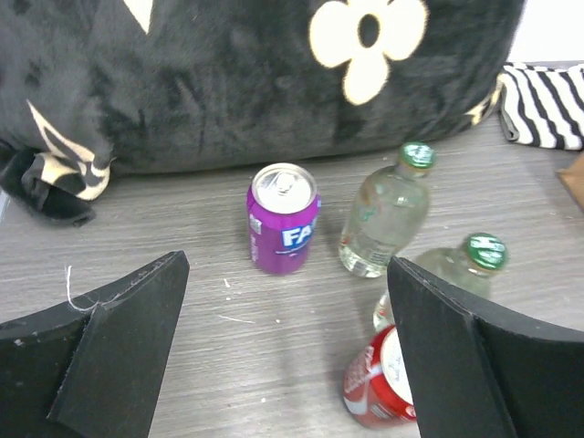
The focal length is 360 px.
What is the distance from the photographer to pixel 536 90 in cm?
58.4

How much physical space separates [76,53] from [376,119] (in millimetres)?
272

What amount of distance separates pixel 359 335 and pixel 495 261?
0.573 ft

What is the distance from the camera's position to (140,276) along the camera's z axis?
0.366 feet

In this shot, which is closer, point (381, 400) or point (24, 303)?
point (381, 400)

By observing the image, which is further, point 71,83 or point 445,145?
point 445,145

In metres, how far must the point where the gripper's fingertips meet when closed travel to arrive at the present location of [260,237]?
0.177

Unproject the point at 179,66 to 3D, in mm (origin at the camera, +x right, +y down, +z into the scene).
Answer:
(-90, -124, 285)

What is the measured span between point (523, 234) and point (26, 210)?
591 mm

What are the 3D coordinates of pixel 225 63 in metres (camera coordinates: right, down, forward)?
(-0.054, -0.129, 0.292)

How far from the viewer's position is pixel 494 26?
34.5 centimetres

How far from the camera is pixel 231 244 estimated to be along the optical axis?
0.400 m

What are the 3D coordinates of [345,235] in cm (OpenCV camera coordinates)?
(5.3, 1.5, 35.7)

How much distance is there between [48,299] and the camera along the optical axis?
352 millimetres

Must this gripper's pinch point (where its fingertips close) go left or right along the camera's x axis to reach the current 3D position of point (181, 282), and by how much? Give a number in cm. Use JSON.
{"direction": "left", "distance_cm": 4.1}

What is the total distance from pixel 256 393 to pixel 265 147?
23.5 centimetres

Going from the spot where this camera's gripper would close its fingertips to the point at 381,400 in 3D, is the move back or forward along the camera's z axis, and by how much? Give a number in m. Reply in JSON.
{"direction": "forward", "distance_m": 0.084}

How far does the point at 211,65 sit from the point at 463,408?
0.288 m

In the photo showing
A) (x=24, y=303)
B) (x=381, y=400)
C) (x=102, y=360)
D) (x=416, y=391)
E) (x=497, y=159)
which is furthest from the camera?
(x=497, y=159)

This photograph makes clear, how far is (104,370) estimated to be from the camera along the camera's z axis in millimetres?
84

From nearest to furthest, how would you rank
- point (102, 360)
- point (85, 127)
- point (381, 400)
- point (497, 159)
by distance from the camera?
point (102, 360) → point (381, 400) → point (85, 127) → point (497, 159)

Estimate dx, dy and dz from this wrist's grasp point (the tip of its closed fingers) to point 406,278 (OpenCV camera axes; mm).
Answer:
(43, 4, -23)

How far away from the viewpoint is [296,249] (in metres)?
0.335

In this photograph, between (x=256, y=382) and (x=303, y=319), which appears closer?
(x=256, y=382)

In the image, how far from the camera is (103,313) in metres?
0.084

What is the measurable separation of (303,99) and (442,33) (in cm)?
14.1

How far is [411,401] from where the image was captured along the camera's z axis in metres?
0.221
